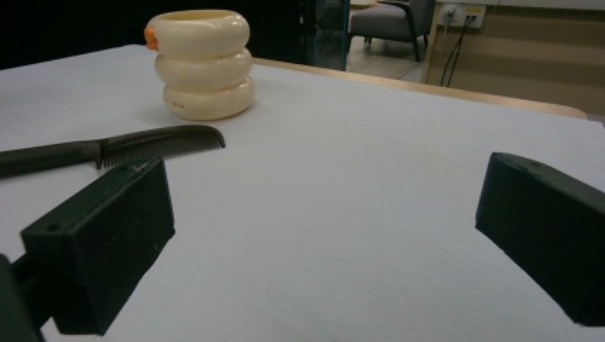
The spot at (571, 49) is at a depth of 112.7 cm.
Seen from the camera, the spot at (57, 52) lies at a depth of 109.6 cm.
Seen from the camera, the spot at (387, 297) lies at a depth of 15.4 cm.
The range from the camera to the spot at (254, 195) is 22.7 cm.
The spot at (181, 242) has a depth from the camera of 18.9 cm.
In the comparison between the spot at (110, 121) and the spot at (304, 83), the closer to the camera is the spot at (110, 121).
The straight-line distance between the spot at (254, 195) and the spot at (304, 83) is 26.1 cm.
